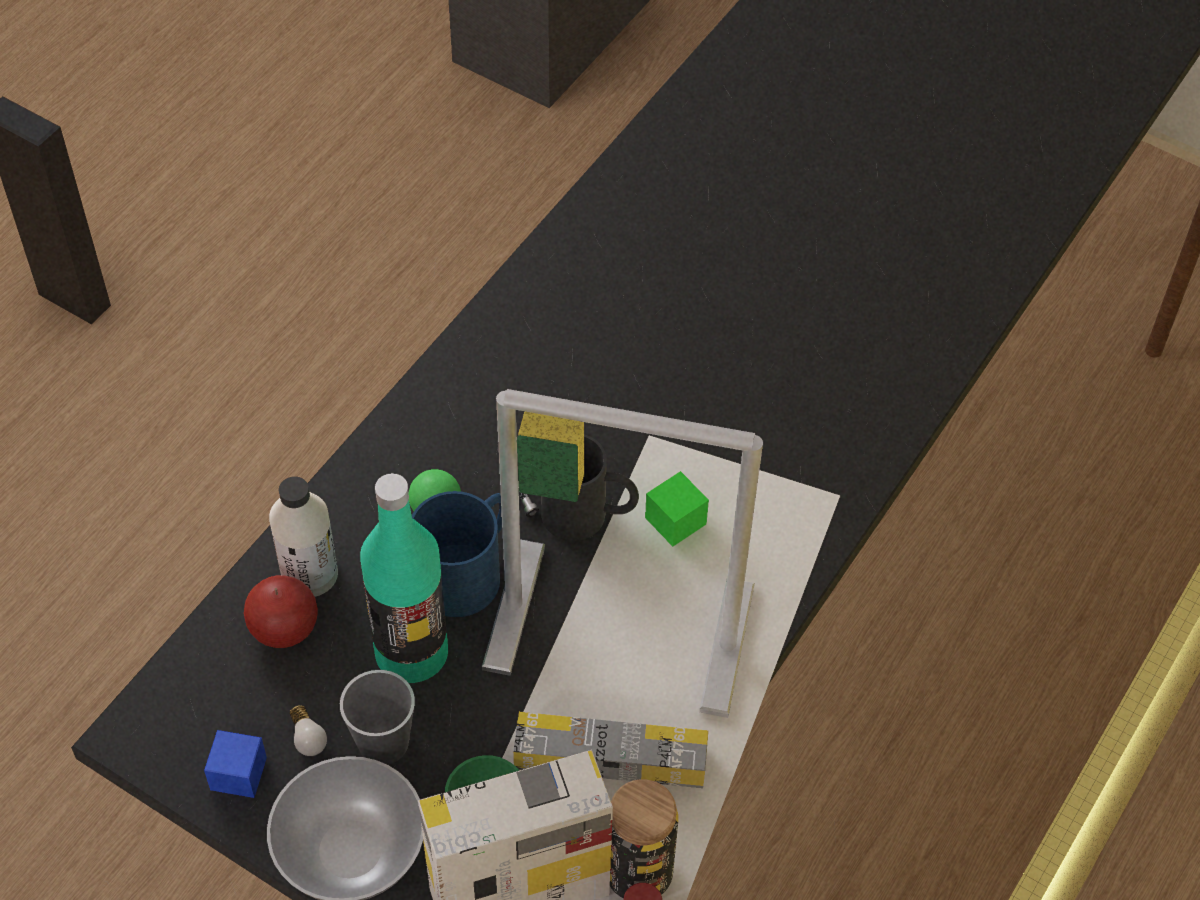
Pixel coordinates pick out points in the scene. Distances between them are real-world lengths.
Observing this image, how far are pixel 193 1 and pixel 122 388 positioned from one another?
35.48 inches

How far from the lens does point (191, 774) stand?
2056 mm

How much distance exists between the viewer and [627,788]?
6.223 feet

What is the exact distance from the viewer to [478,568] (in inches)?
82.81

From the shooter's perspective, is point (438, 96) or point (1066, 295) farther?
point (438, 96)

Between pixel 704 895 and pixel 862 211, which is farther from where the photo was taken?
pixel 704 895

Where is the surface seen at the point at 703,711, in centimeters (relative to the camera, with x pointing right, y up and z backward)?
(10.5, -26.6, -209.8)

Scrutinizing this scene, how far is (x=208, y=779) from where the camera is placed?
202.5cm

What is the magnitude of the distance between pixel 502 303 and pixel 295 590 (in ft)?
1.58

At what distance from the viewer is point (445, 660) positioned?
6.998ft

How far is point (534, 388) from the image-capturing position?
7.682 feet

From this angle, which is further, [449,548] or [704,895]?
[704,895]

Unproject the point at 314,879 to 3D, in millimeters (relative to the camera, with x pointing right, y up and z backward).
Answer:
(-274, -413, -1981)

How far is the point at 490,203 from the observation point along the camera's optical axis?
3543mm

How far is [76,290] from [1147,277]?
1.77 metres

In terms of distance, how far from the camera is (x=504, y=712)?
210.1cm

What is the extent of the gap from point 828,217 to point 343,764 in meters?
0.93
